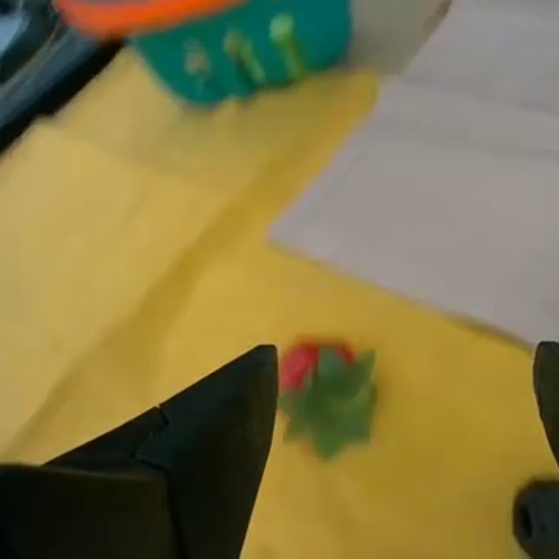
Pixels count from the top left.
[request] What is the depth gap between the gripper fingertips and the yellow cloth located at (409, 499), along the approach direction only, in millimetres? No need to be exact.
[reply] 27
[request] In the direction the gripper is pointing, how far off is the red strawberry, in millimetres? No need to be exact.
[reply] 50
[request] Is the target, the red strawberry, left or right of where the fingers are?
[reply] left
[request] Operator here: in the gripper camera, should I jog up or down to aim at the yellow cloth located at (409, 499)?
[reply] down
